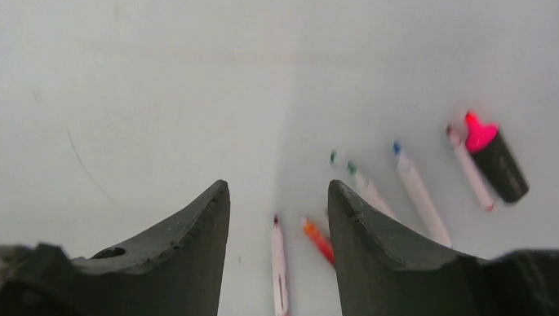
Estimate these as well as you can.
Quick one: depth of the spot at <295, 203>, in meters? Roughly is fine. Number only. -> 0.25
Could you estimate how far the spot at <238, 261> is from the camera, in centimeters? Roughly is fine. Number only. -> 25
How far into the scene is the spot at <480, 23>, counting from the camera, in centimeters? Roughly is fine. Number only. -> 24
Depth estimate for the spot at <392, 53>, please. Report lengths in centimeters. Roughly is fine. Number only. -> 23
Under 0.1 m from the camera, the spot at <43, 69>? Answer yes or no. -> no
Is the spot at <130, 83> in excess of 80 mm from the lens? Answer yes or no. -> yes
